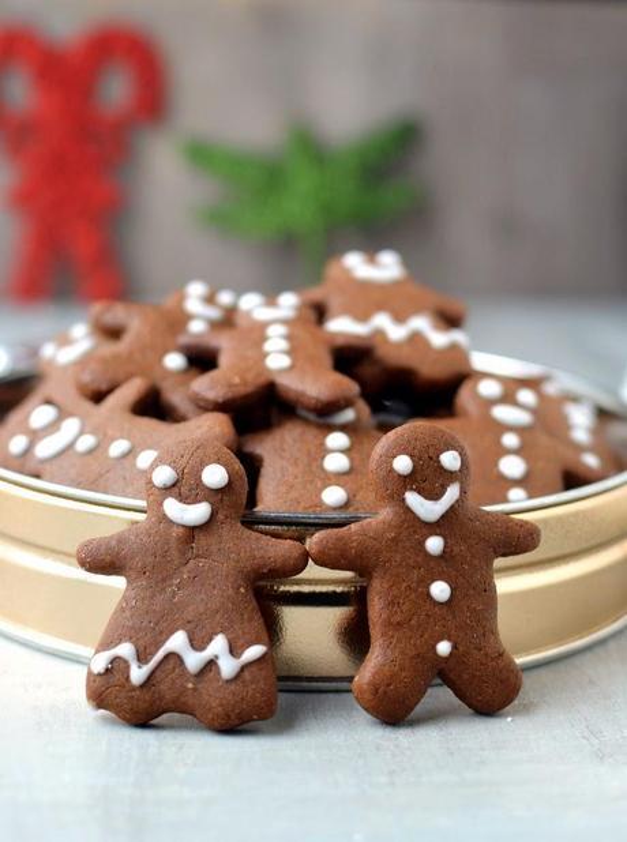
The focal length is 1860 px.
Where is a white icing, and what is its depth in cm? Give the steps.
Position in the image: (183, 653)
Edges: (90, 662), (266, 651)
Size in the image = √((266 − 90)² + (662 − 651)²) = 176 px
Physical size ≈ 4.1 cm
Distance from the camera = focal length × physical size / size in the image = 1860 × 4.1 / 176 = 43.3 cm
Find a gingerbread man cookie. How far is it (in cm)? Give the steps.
Position in the image: (428, 578)
Edges: (415, 423), (417, 703)
Size in the image = √((417 − 415)² + (703 − 423)²) = 280 px
Physical size ≈ 6.7 cm
Distance from the camera = focal length × physical size / size in the image = 1860 × 6.7 / 280 = 44.5 cm
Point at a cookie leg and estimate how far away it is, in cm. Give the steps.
Position in the image: (391, 685)
Edges: (355, 695), (434, 673)
Size in the image = √((434 − 355)² + (695 − 673)²) = 82 px
Physical size ≈ 2.0 cm
Distance from the camera = focal length × physical size / size in the image = 1860 × 2.0 / 82 = 45.4 cm
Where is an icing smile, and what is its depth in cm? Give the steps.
Position in the image: (187, 512)
Edges: (164, 508), (210, 515)
Size in the image = √((210 − 164)² + (515 − 508)²) = 47 px
Physical size ≈ 1.1 cm
Distance from the camera = focal length × physical size / size in the image = 1860 × 1.1 / 47 = 43.5 cm
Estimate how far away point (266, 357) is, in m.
0.496
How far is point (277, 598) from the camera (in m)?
0.459
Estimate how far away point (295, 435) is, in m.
0.486
